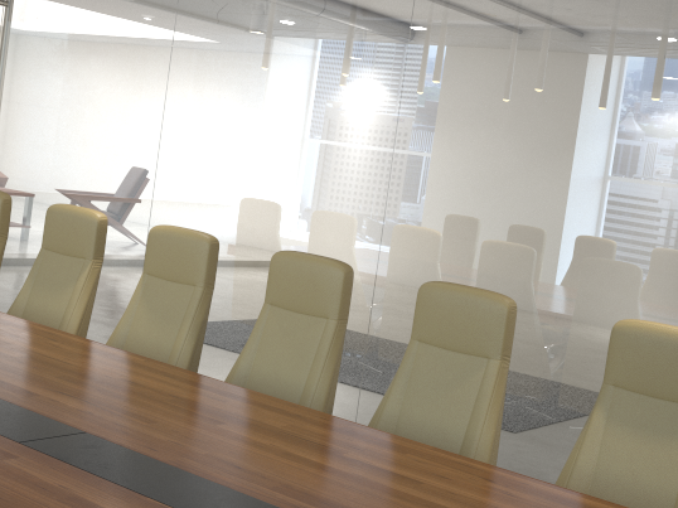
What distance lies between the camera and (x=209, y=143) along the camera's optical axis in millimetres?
7691

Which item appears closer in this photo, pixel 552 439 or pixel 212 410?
pixel 212 410

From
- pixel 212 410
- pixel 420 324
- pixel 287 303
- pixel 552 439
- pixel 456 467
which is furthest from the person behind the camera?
pixel 552 439

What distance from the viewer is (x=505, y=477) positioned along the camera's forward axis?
3.67m

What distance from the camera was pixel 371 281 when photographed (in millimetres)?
6893

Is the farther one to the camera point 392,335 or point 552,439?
point 392,335

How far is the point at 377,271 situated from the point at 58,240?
1.98 metres

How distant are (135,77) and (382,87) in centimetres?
219

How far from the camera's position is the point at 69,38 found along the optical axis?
28.1 ft

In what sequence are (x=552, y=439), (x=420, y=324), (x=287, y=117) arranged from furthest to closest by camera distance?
(x=287, y=117)
(x=552, y=439)
(x=420, y=324)

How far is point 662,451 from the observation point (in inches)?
159

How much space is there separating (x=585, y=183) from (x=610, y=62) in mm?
661

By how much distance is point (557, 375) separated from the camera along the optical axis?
6.17m

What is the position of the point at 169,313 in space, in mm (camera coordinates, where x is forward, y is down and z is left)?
(5380, 285, 817)

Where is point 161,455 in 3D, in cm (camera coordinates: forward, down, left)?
(335, 60, 53)

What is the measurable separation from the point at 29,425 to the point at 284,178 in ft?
13.2

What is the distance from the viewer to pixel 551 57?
244 inches

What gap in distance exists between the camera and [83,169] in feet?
27.7

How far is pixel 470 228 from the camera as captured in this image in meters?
6.49

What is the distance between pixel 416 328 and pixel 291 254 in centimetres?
73

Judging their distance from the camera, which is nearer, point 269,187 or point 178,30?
point 269,187

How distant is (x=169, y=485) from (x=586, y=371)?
349cm

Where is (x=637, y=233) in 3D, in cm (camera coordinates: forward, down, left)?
(591, -11, -156)
